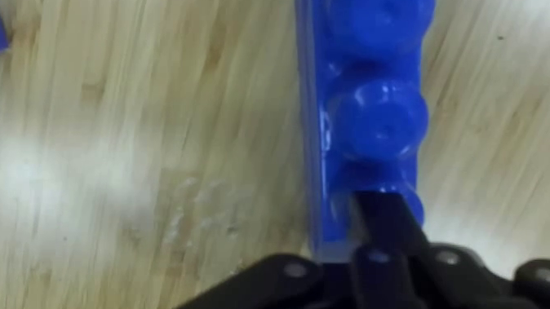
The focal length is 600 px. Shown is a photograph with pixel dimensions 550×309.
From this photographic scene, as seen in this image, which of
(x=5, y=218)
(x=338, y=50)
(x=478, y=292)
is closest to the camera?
(x=478, y=292)

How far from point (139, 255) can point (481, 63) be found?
0.491 feet

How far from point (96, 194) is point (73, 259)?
31 mm

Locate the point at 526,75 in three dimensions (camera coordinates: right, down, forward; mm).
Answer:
(93, -29, 220)

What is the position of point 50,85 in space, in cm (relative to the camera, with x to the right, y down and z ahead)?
(-7.7, -2.4, 20.5)

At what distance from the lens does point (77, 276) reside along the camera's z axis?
0.24 meters

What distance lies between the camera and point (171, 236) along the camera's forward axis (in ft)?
0.77

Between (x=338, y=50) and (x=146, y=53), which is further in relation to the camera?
(x=146, y=53)

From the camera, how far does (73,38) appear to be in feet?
0.65

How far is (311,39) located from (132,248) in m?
0.12

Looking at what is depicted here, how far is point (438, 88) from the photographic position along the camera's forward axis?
219mm

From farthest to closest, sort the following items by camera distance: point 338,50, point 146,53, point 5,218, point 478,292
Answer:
point 5,218
point 146,53
point 338,50
point 478,292

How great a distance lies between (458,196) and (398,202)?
0.304 ft

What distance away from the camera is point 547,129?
0.23m

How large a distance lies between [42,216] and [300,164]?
100 millimetres

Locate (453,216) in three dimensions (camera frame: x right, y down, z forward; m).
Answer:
(0.073, 0.025, 0.244)

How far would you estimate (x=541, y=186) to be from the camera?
0.24 meters

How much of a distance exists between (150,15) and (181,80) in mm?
24

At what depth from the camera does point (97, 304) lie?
0.807 feet

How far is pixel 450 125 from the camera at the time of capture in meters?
0.23

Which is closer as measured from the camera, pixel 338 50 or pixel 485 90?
pixel 338 50

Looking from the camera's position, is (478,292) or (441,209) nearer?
(478,292)

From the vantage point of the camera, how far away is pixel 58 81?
20.5 cm
